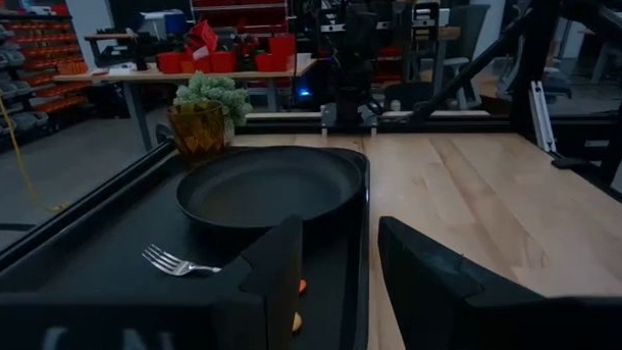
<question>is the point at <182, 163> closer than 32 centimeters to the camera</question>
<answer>nope</answer>
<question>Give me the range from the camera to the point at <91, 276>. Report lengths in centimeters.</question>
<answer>34.4 centimeters</answer>
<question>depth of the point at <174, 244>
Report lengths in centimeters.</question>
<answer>38.8 centimeters</answer>
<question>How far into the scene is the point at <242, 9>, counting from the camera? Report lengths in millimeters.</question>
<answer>3194 millimeters</answer>
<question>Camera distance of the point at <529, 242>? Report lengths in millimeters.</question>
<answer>363 millimeters</answer>
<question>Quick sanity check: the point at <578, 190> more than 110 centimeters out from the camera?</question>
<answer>nope</answer>
